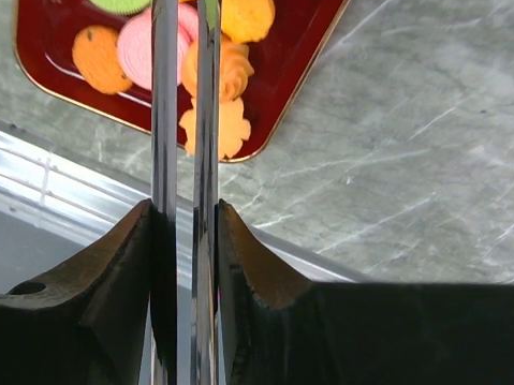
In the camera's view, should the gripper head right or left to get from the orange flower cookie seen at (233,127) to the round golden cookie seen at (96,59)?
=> left
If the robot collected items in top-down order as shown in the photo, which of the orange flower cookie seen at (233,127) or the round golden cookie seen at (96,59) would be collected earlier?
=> the round golden cookie
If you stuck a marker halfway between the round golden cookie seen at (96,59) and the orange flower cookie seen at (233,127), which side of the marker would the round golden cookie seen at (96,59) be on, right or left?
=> left
